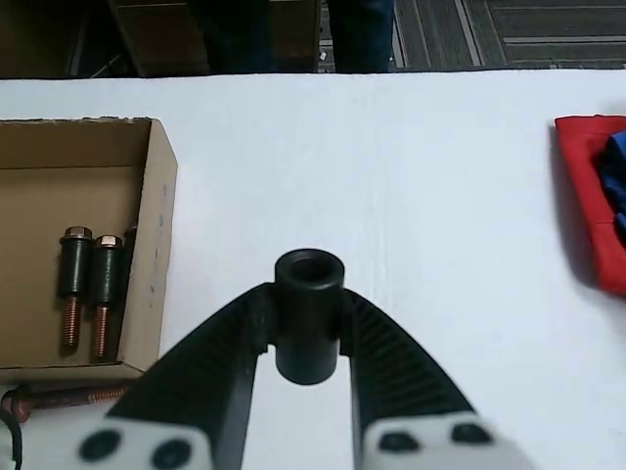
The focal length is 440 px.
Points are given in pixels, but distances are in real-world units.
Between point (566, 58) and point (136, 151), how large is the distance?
146.6 cm

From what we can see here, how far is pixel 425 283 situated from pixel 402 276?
0.016m

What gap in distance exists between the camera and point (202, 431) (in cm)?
7.9

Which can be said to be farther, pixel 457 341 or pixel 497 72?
pixel 497 72

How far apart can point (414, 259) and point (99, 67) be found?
127.1cm

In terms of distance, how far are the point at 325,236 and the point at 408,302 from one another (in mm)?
73

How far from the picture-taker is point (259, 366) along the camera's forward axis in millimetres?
271

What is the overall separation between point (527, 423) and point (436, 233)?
13.1 cm

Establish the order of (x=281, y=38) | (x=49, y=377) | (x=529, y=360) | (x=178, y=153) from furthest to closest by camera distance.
(x=281, y=38) > (x=178, y=153) > (x=529, y=360) > (x=49, y=377)

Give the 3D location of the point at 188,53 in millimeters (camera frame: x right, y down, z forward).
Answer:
(-390, -536, 1306)

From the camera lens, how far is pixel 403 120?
357 mm

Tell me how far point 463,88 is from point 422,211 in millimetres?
125

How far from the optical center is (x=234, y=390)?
0.304 ft

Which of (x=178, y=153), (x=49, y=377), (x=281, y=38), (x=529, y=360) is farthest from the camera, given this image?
(x=281, y=38)

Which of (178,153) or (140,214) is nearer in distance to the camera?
(140,214)

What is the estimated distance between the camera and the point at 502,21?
143.6 cm

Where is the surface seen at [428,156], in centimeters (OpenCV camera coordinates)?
(8.4, -6.1, 34.3)

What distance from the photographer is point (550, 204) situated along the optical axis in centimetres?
32.8

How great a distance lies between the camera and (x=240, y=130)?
34.9cm

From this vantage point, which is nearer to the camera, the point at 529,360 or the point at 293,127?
the point at 529,360

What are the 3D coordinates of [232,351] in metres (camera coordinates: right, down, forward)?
(-0.021, 0.027, 0.104)

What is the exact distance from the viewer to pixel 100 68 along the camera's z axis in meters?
1.251

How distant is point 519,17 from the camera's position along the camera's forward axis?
144.7 centimetres
